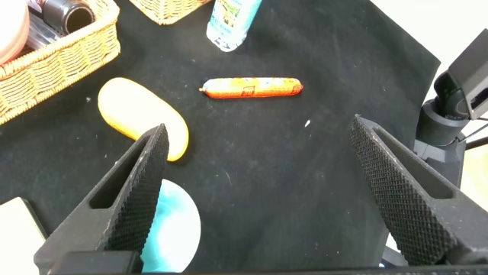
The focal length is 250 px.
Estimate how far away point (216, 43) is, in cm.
40.1
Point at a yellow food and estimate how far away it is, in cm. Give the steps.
Pixel: (134, 111)
Edges: (101, 90), (187, 143)
Apparent size = sqrt((187 - 101)**2 + (143 - 90)**2) = 101 px
Physical size ~ 11.2 cm
Distance = focal length * physical size / apparent size = 250 * 11.2 / 101 = 27.7 cm
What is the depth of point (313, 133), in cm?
39.8
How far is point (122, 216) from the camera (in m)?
0.074
